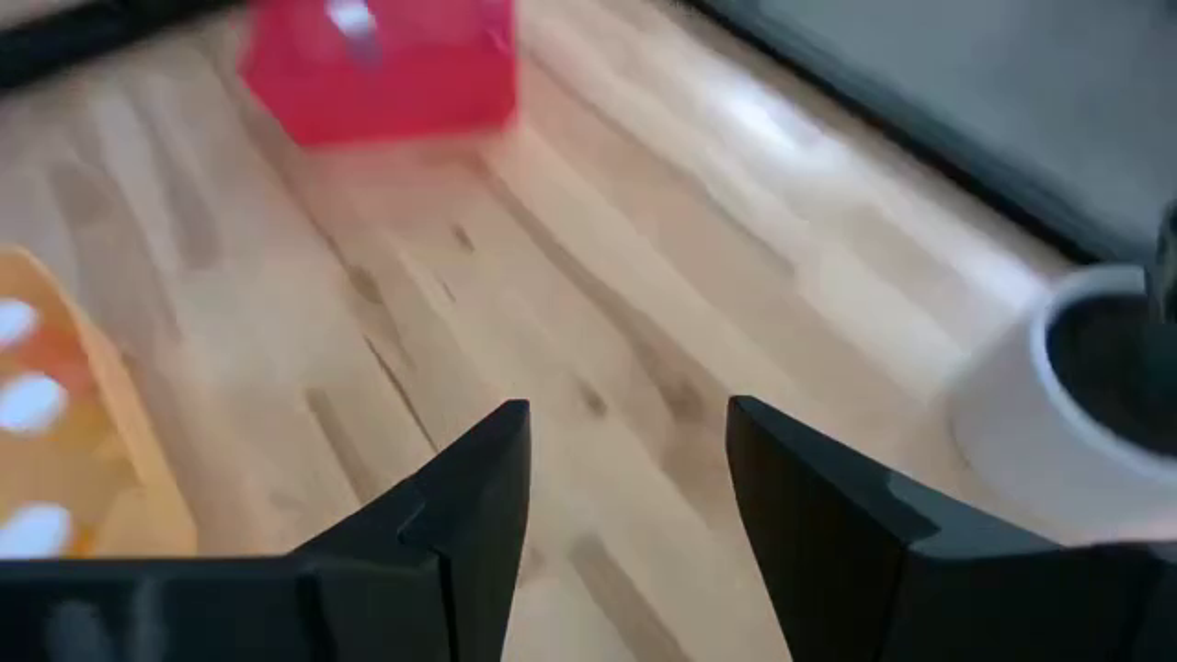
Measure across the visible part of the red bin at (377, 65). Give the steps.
True size ≈ 18.1 cm
Opposite edges: (241, 73), (515, 73)
Apparent size = 515 − 241 = 274 px
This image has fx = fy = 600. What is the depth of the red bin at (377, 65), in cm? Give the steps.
Distance = focal length × true size / apparent size = 600 × 18.1 / 274 = 39.6 cm
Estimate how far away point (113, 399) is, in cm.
28.0
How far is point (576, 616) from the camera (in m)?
0.269
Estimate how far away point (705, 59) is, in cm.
46.4
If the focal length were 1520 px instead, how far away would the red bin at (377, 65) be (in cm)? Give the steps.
Distance = focal length × true size / apparent size = 1520 × 18.1 / 274 = 100.4 cm
